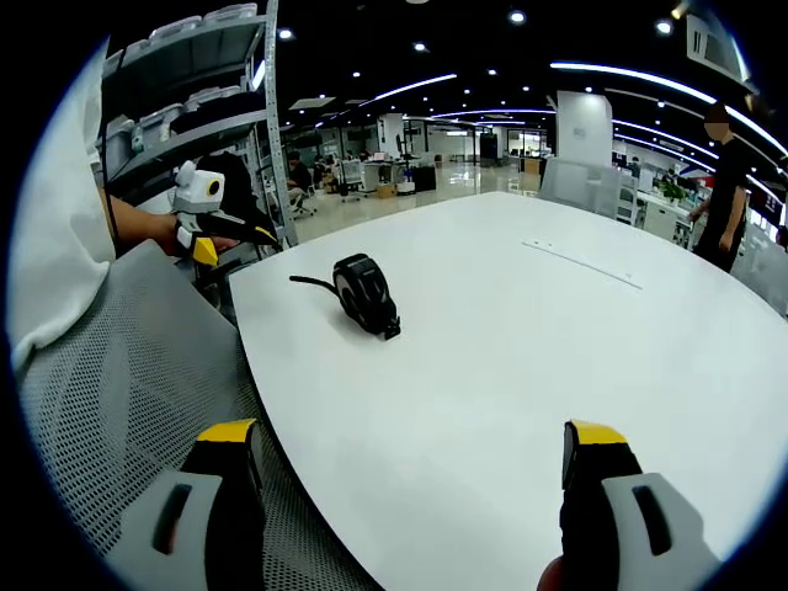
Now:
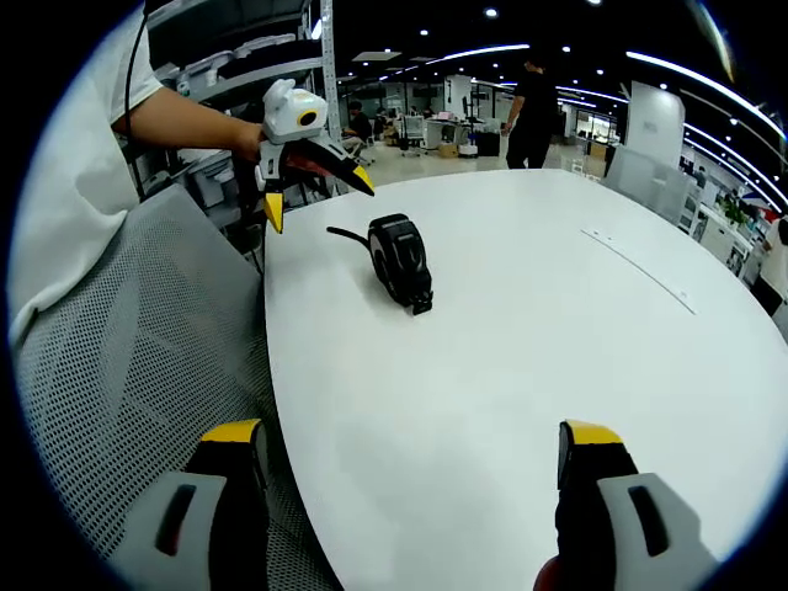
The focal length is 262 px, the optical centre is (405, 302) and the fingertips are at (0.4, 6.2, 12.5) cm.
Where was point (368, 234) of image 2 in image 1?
[334, 275]
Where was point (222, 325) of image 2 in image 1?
[208, 373]
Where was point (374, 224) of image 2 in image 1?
[339, 265]
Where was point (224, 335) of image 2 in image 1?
[212, 382]
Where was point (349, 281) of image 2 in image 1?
[319, 319]
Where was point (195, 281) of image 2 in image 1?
[176, 334]
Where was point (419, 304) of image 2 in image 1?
[389, 329]
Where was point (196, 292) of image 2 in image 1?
[179, 344]
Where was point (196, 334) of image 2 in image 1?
[186, 382]
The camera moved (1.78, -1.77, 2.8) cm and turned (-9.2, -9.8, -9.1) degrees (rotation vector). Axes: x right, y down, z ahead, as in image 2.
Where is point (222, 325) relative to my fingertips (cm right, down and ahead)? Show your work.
Same point in image 1: (208, 373)
Lens distortion: too large to triangulate
Depth ≈ 23.2 cm
Right of the camera ≈ -19.8 cm
Down from the camera ≈ 2.5 cm
Offset = (right, down, depth) − fingertips = (-19.8, 2.5, 23.2) − (0.4, 6.2, 12.5) = (-20.2, -3.7, 10.7) cm
Between the fingers? no
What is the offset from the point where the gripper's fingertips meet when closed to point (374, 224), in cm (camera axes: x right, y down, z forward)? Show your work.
Same point in image 1: (339, 265)
Lens distortion: too large to triangulate
Depth ≈ 27.7 cm
Right of the camera ≈ -3.3 cm
Down from the camera ≈ -8.5 cm
Offset = (right, down, depth) − fingertips = (-3.3, -8.5, 27.7) − (0.4, 6.2, 12.5) = (-3.7, -14.7, 15.2) cm
Between the fingers? no
